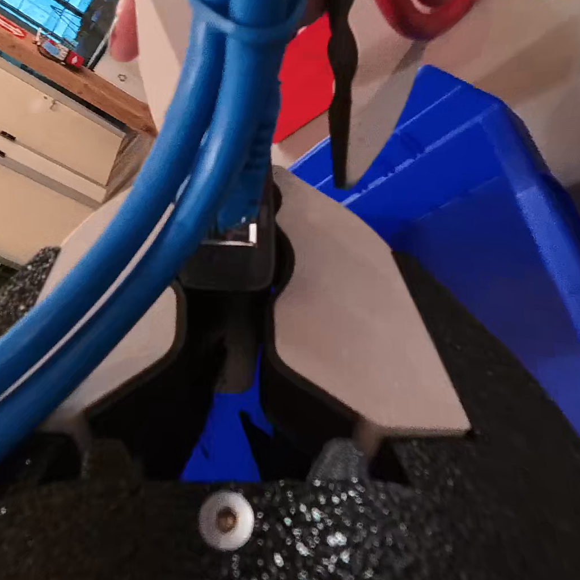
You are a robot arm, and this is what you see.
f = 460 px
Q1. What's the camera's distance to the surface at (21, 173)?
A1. 159.6 inches.

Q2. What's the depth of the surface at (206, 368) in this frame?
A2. 3.8 inches.

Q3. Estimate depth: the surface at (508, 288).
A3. 11.7 inches.

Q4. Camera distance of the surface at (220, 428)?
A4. 15.5 inches.

